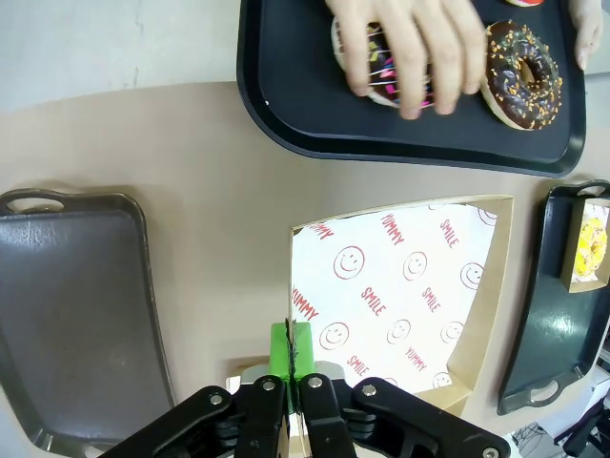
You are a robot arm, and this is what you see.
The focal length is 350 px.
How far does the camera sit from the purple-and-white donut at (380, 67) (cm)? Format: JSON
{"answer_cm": 21.0}
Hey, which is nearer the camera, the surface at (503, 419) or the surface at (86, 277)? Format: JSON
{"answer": "surface at (86, 277)"}
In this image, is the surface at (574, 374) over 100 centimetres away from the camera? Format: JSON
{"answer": false}
